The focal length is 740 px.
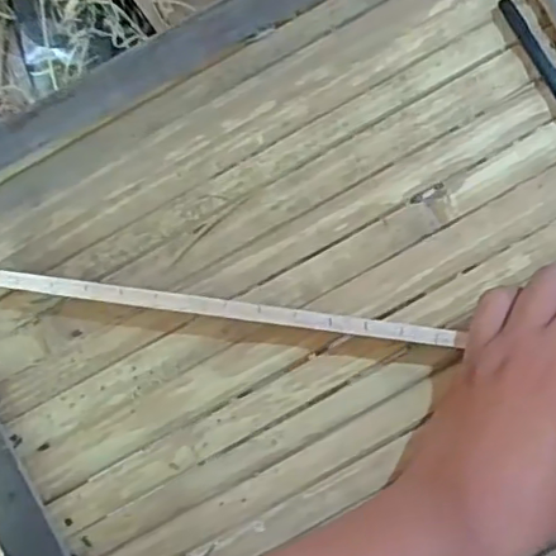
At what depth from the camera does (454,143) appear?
1.300ft

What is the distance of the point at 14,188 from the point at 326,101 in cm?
17.1

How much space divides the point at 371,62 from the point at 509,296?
154mm

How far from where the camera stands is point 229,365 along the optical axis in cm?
39.1

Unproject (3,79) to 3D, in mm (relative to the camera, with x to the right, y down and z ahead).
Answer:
(-294, -211, 857)

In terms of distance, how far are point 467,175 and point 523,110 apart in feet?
0.15

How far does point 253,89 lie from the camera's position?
414 mm

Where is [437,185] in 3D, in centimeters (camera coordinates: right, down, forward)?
(8.5, -4.8, 39.3)

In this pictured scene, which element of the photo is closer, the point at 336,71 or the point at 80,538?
the point at 80,538

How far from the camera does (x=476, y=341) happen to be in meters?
0.35

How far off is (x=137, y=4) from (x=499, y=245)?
21.04 inches

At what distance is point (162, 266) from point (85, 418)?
8.9cm

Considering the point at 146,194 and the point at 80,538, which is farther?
the point at 146,194

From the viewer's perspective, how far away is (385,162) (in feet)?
1.30

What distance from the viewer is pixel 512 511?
0.989 feet

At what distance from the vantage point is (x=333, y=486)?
1.215ft

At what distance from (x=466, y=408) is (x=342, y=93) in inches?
7.22

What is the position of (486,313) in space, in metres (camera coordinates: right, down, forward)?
(0.100, 0.017, 0.346)

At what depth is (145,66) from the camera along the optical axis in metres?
0.41

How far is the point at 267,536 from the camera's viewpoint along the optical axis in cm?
36.8
